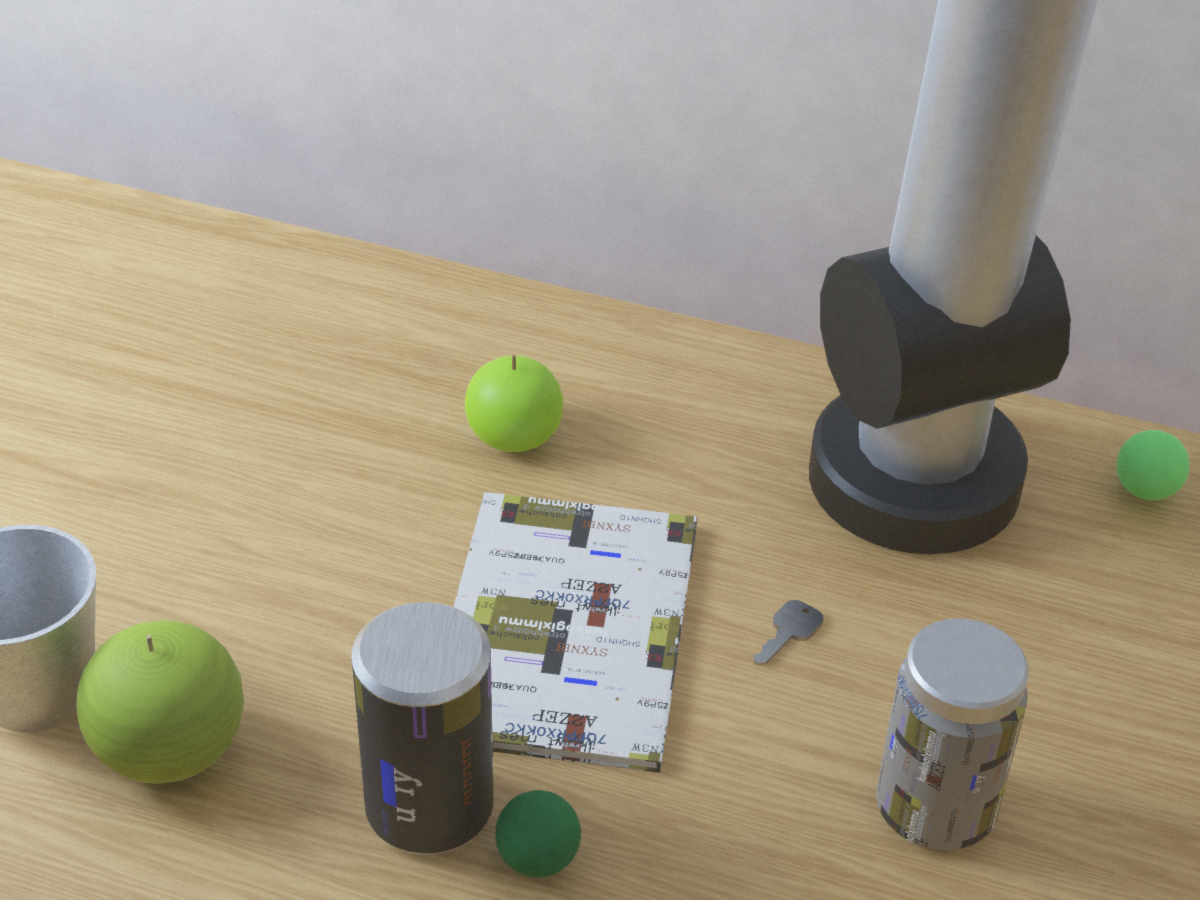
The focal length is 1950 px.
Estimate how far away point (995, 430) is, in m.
1.19
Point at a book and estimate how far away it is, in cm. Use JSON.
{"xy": [579, 625], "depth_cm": 109.3}
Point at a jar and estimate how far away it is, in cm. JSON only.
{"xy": [952, 733], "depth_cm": 93.1}
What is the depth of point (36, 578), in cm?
105.2
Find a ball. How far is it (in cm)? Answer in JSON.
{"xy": [1153, 465], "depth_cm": 116.6}
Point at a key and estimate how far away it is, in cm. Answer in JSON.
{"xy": [790, 628], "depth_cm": 110.3}
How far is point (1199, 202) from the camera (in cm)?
125.8
